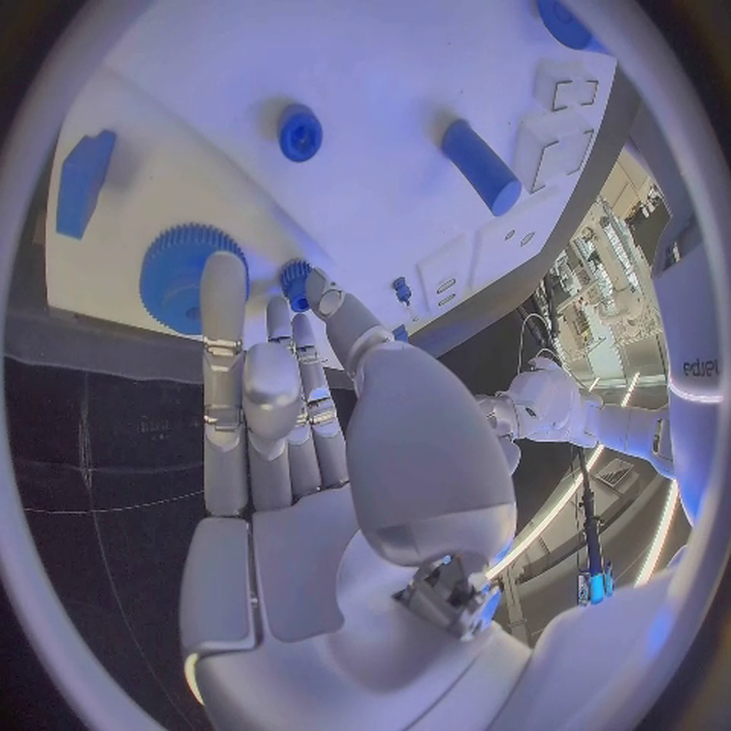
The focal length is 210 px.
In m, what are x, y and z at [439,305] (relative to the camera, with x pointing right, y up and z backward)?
(0.107, 0.063, -0.253)

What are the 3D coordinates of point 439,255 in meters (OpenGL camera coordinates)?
(0.073, 0.079, -0.166)

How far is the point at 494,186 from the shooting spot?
5.6 centimetres

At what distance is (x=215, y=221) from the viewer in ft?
0.237

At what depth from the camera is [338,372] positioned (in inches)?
13.86

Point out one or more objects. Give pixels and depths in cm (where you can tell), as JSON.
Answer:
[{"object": "blue block", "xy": [86, 183]}, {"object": "blue cylinder", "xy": [483, 166], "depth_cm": 5.7}, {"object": "small blue gear", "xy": [296, 280], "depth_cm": 11.7}, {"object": "larger blue gear", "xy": [188, 274], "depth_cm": 7.6}, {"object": "blue round peg", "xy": [300, 133]}]

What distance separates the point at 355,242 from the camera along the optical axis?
11.7 cm

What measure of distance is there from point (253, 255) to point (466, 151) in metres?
0.112

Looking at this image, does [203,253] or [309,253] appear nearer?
[203,253]

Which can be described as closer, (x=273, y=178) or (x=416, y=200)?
(x=273, y=178)

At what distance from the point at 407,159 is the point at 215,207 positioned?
9.1 cm

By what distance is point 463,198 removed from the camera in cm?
11.6

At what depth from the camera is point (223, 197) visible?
65mm

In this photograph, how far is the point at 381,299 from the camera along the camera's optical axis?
0.202 meters

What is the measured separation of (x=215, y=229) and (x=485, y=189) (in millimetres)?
118

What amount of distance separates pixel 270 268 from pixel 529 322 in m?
0.839

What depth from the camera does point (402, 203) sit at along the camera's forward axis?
101 millimetres

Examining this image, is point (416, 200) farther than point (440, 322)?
No
